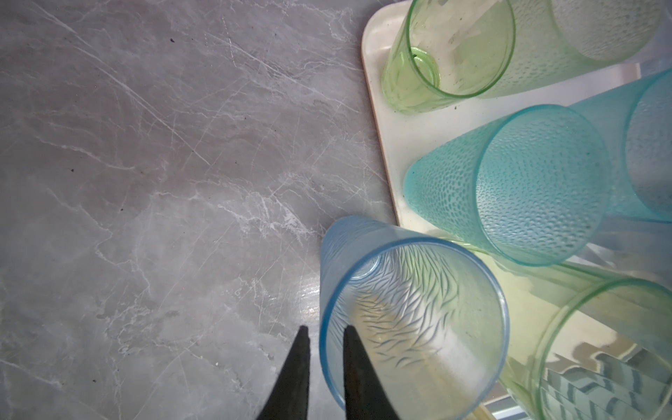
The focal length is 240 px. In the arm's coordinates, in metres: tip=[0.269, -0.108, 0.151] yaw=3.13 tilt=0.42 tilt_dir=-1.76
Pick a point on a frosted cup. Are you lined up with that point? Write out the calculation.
Frosted cup: at (474, 191)
Going straight down, the gripper lands at: (325, 342)
Error right in the picture ~ 0.078 m
Error up in the picture ~ 0.056 m
Picture right, in the arm's axes = (cos(yaw), sin(yaw)) = (cos(3.13), sin(3.13)) = (-1.000, 0.012)
Picture up, in the arm's axes = (-sin(yaw), cos(yaw)) = (-0.012, -1.000)
Move = error right * picture right + error up * picture up = 0.078 * (-1.000, 0.012) + 0.056 * (-0.012, -1.000) = (-0.079, -0.055) m
Goal = tip + move = (0.269, -0.108) + (-0.079, -0.055) = (0.190, -0.163) m
Length of the move = sqrt((-0.079)**2 + (-0.055)**2) = 0.096 m
Lined up (within 0.02 m)? 0.096 >= 0.02, so no
